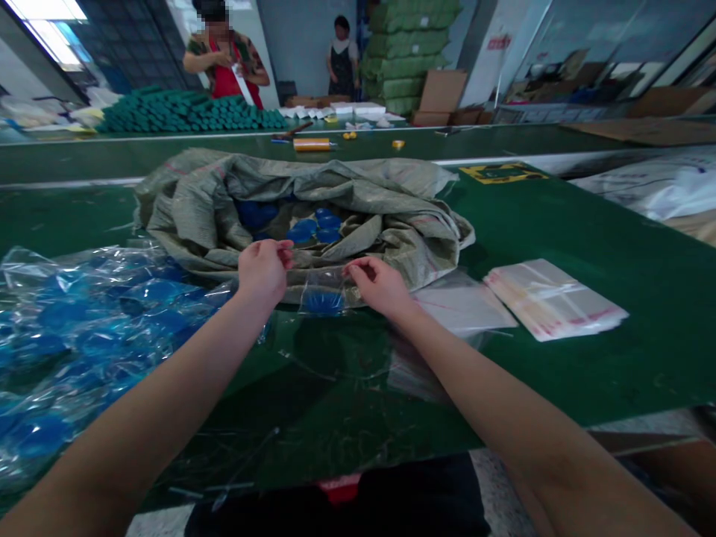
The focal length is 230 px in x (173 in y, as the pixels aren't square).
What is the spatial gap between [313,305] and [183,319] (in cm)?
18.8

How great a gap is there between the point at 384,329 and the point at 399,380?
3.68 inches

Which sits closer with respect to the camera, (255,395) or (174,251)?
(255,395)

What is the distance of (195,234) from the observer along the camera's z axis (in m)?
0.425

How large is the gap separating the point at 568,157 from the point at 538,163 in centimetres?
15.4

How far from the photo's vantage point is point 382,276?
0.320m

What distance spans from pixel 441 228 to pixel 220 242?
1.439ft

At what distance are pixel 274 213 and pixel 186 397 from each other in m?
0.539

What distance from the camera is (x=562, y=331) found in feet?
1.142

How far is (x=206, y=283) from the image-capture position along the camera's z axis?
0.431 metres

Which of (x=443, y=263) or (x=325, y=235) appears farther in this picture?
(x=325, y=235)

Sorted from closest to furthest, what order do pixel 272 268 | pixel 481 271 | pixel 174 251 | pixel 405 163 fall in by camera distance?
pixel 272 268 < pixel 174 251 < pixel 481 271 < pixel 405 163

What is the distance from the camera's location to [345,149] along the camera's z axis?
1142 mm

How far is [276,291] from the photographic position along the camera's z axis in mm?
294

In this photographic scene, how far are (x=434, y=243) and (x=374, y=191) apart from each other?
0.201m

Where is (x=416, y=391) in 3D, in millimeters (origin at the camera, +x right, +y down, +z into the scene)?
(76, 213, 302)

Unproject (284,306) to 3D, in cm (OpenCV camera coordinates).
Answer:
(-13.2, 9.0, 40.4)

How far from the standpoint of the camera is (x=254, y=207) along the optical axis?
60.8 cm

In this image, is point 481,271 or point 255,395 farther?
point 481,271

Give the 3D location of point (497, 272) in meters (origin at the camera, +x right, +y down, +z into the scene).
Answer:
(0.249, 0.010, 0.428)

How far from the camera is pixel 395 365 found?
13.00 inches

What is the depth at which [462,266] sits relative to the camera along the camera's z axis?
498mm

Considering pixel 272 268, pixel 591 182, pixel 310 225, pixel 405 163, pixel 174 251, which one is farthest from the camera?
pixel 591 182
